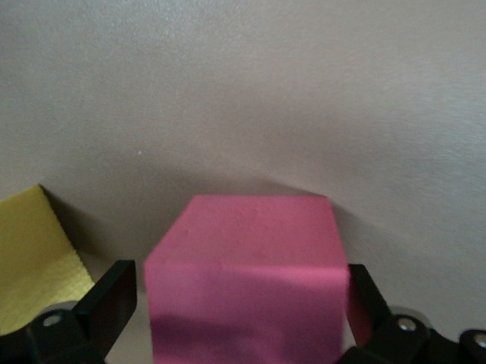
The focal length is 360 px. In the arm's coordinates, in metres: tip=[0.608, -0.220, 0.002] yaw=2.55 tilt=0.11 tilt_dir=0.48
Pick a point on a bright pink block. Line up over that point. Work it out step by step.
Bright pink block: pixel (247, 275)
Where the gripper would land: (242, 275)
Gap right in the image: about 0.009 m
Gap up in the image: about 0.035 m
Image right, in the arm's axes = (cos(yaw), sin(yaw)) = (cos(2.55), sin(2.55)) = (-0.830, 0.558)
Image up, in the arm's axes = (-sin(yaw), cos(yaw)) = (-0.558, -0.830)
Move = gap right * image right + gap up * image up = 0.009 * (-0.830, 0.558) + 0.035 * (-0.558, -0.830) = (-0.027, -0.024) m
New position = tip + move = (0.608, -0.220) + (-0.027, -0.024) = (0.581, -0.244) m
Length of the move = sqrt((-0.027)^2 + (-0.024)^2) = 0.036 m
Lined up already (within 0.02 m)? 0.036 >= 0.02, so no
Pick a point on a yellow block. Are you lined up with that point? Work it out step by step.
Yellow block: pixel (24, 266)
Where the gripper would land: (242, 275)
Gap right in the image: about -0.086 m
Gap up in the image: about 0.018 m
Image right, in the arm's axes = (cos(yaw), sin(yaw)) = (cos(2.55), sin(2.55)) = (-0.830, 0.558)
Image up, in the arm's axes = (-sin(yaw), cos(yaw)) = (-0.558, -0.830)
Move = gap right * image right + gap up * image up = -0.086 * (-0.830, 0.558) + 0.018 * (-0.558, -0.830) = (0.061, -0.063) m
New position = tip + move = (0.608, -0.220) + (0.061, -0.063) = (0.669, -0.283) m
Length of the move = sqrt(0.061^2 + (-0.063)^2) = 0.088 m
Lined up (within 0.02 m)? 0.088 >= 0.02, so no
